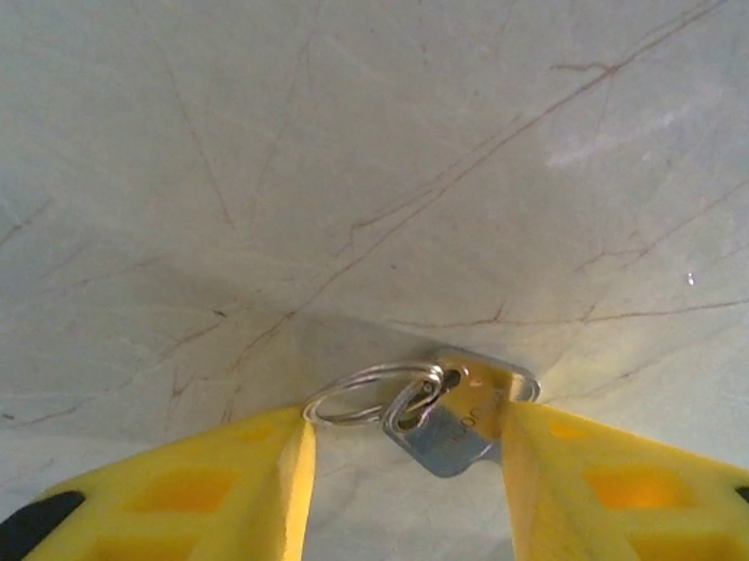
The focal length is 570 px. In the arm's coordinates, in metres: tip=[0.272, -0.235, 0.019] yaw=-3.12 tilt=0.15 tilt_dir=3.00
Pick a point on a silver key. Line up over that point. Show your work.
Silver key: pixel (458, 429)
Spot straight below the gripper: (406, 423)
Offset right in the image ≈ 0.009 m
Offset up in the image ≈ -0.002 m
Image right, in the arm's axes = (cos(yaw), sin(yaw)) = (cos(-3.12), sin(-3.12)) = (-1.000, -0.022)
Image up, in the arm's axes = (-sin(yaw), cos(yaw)) = (0.022, -1.000)
Move = offset right × image right + offset up × image up = 0.009 × (-1.000, -0.022) + (-0.002) × (0.022, -1.000) = (-0.009, 0.002) m
Target = tip + move = (0.272, -0.235) + (-0.009, 0.002) = (0.263, -0.233) m
Length of the move = √((-0.009)² + 0.002²) = 0.009 m
Lined up before moving (within 0.02 m)? 0.009 < 0.02, so yes
